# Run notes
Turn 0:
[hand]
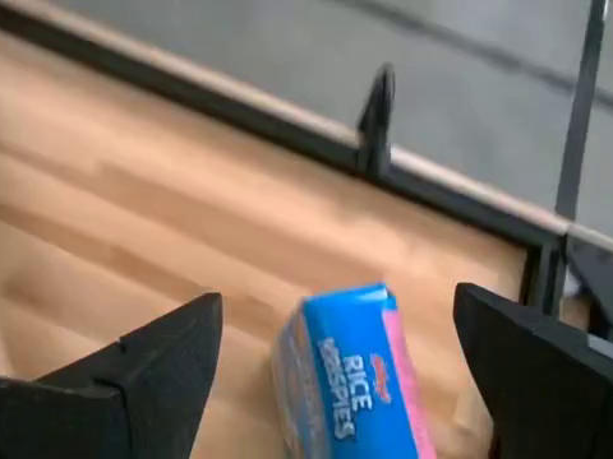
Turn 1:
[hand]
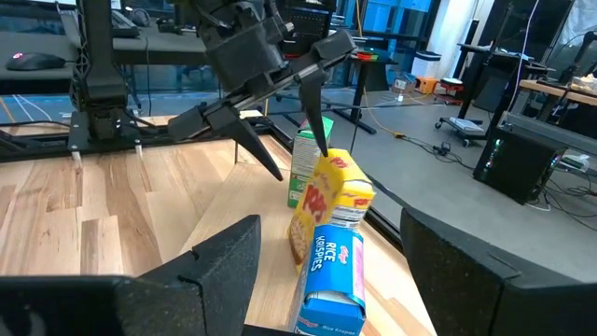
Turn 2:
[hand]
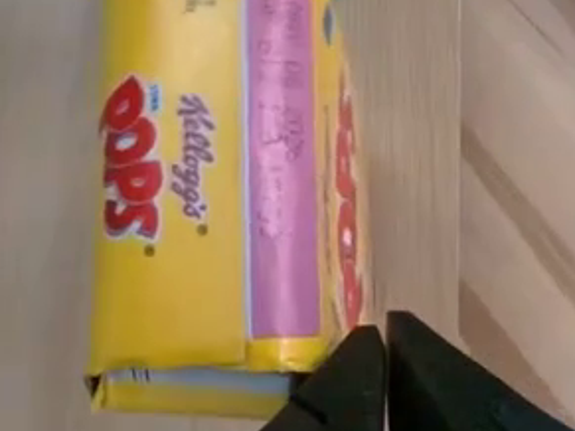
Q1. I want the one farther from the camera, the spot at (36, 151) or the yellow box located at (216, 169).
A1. the spot at (36, 151)

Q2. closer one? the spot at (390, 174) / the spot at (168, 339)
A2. the spot at (168, 339)

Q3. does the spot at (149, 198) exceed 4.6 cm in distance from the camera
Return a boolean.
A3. true

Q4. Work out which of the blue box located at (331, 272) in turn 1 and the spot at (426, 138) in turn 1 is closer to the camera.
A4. the blue box located at (331, 272) in turn 1

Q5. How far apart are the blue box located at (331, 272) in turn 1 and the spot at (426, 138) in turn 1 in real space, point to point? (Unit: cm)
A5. 364.2 cm

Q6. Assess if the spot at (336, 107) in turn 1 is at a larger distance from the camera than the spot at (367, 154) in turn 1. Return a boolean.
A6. true

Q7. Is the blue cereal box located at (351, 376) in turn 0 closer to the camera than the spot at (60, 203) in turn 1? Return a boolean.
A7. true

